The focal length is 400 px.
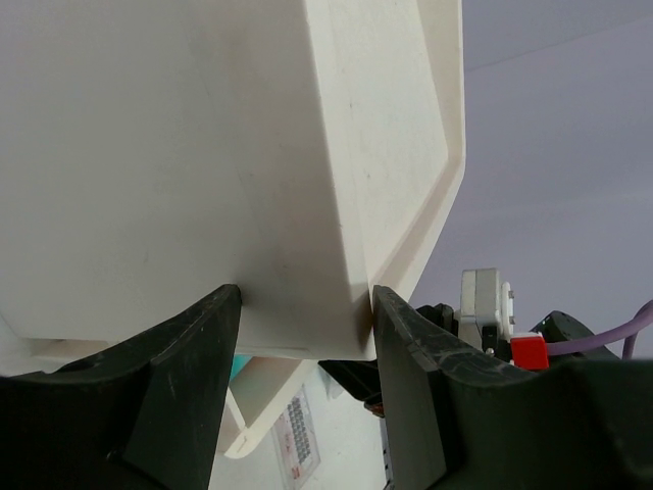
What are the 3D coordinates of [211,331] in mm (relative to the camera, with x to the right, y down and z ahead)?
(-29, 22, 109)

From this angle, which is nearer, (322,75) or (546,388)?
(546,388)

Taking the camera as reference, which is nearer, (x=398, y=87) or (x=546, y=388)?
(x=546, y=388)

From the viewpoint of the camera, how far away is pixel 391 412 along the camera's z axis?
0.342 ft

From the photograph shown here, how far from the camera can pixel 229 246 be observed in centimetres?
14.1

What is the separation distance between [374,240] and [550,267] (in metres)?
0.527

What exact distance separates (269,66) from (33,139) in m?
0.110

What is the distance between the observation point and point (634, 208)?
0.577 meters

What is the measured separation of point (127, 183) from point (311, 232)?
74 mm

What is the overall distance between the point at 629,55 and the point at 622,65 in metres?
0.014

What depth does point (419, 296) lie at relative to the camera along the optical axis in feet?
2.435

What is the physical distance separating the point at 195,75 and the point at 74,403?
0.100 m

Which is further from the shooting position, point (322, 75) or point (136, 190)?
point (136, 190)

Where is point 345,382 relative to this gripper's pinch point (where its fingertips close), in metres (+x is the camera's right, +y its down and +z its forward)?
(0.028, 0.099, 0.197)

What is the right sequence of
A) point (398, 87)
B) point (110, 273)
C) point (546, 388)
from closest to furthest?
point (546, 388), point (110, 273), point (398, 87)

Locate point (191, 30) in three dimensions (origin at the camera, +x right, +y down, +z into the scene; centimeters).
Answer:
(-3.7, -6.3, 11.4)

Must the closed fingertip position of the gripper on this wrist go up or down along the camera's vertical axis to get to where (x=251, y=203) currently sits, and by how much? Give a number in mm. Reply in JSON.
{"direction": "up", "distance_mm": 31}

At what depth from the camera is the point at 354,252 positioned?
5.11 inches

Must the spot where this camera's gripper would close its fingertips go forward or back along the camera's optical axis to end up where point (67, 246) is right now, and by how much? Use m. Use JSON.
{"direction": "forward", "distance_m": 0.027}

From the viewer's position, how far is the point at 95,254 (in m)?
0.171

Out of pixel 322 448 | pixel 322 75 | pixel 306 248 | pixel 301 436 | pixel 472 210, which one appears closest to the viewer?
pixel 322 75

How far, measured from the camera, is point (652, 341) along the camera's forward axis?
0.575m

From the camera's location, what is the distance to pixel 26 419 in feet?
0.150

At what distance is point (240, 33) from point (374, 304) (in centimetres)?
9.1

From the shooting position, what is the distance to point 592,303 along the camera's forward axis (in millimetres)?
610

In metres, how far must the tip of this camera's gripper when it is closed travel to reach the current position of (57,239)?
0.116

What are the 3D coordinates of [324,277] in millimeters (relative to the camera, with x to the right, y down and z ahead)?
(2, 9, 132)
